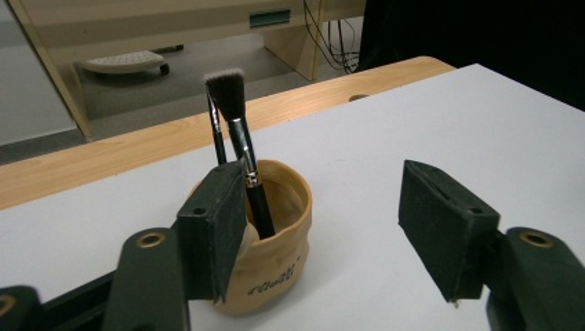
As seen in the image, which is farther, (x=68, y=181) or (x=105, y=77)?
(x=105, y=77)

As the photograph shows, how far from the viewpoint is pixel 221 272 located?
74 millimetres

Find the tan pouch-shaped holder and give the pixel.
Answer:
[272,254]

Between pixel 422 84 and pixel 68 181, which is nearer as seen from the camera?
pixel 68 181

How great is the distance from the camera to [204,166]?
12.18 inches

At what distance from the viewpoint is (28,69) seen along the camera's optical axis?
101.3 centimetres

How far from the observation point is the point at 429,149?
0.349 metres

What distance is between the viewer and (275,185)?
8.43 inches

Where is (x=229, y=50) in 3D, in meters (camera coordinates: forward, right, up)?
(2.005, -0.426, 0.770)

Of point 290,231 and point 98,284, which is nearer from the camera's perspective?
point 98,284

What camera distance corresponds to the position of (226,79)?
0.178 metres

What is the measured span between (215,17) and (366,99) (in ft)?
3.610

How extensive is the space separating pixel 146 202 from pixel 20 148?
4.230ft

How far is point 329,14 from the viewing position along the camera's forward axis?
1553mm

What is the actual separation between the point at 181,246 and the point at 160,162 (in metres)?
0.268

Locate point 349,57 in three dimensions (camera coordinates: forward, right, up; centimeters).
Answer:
(193.3, 36.5, 69.7)

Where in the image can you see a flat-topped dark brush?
[238, 148]

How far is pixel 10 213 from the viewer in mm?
256

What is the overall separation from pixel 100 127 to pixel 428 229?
1.553 meters
